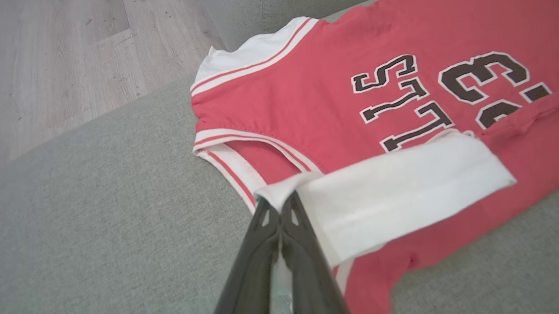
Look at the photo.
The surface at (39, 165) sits 23.5 centimetres from the camera.
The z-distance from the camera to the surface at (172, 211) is 18.6 centimetres.
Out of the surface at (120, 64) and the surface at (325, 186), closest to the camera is the surface at (325, 186).
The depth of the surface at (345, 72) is 22.9 centimetres.
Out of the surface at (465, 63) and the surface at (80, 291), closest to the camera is the surface at (80, 291).
